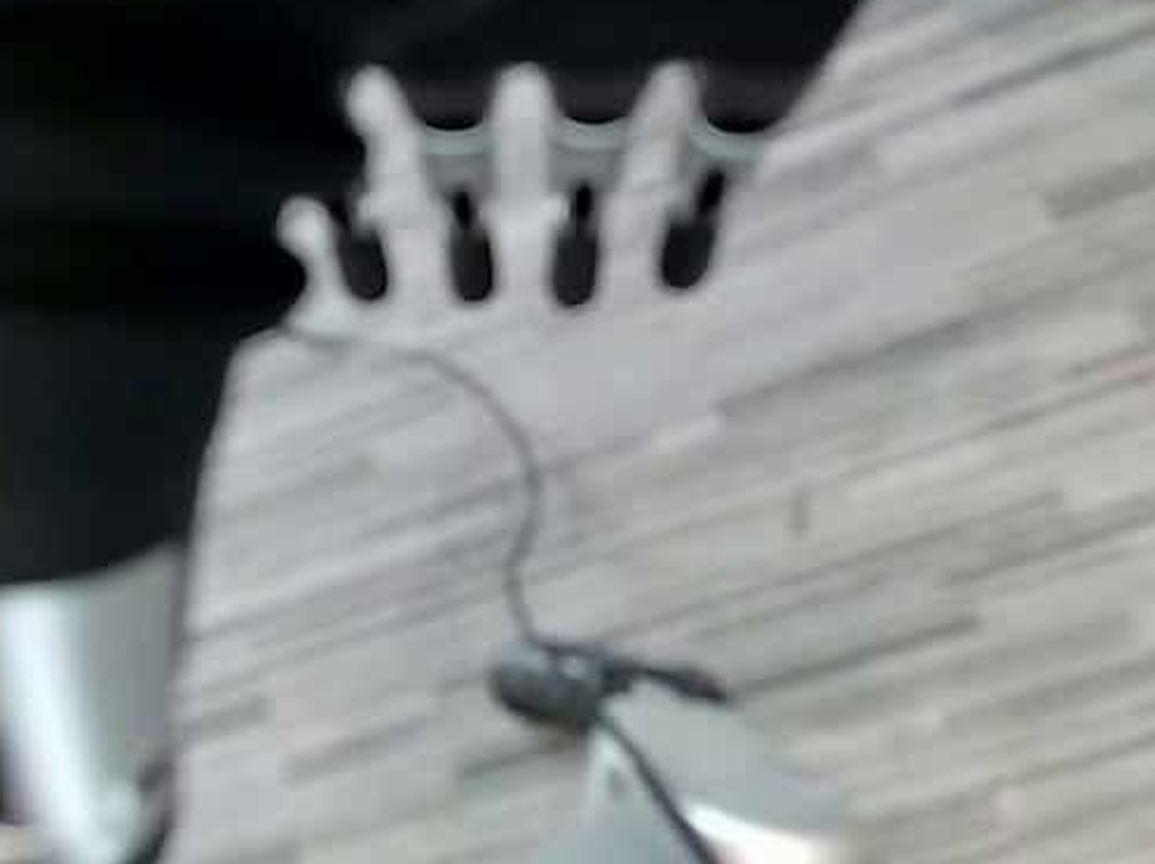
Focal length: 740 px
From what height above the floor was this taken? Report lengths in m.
0.617 m
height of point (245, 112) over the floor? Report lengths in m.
0.560 m
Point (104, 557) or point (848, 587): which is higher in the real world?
point (104, 557)
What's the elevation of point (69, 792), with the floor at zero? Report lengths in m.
0.473 m
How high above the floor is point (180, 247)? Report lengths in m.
0.529 m
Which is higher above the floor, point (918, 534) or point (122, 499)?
point (122, 499)
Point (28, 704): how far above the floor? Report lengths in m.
0.493 m
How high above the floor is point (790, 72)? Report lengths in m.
0.520 m
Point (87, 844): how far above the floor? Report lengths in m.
0.461 m
